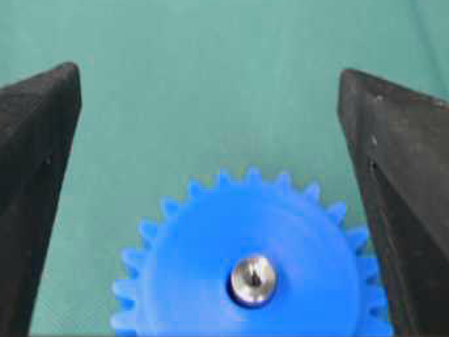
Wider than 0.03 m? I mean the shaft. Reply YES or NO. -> NO
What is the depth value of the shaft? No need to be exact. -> approx. 0.23 m
